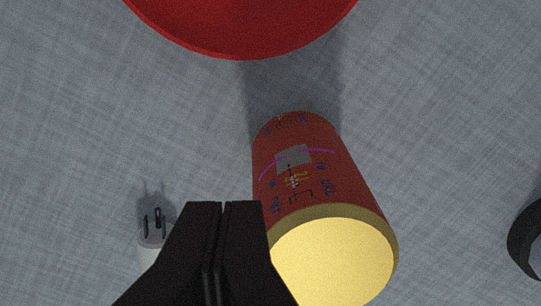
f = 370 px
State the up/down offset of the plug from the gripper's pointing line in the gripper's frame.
Looks like 121 mm down.
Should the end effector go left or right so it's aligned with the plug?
Left!
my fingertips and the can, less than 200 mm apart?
Yep.
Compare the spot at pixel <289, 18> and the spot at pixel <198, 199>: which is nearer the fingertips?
Go with the spot at pixel <289, 18>.
